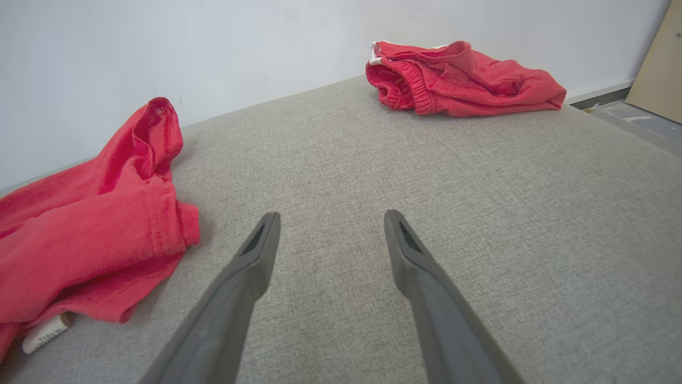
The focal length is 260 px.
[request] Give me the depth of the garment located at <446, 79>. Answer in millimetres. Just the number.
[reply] 235
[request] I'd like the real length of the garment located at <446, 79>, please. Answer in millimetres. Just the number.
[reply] 184
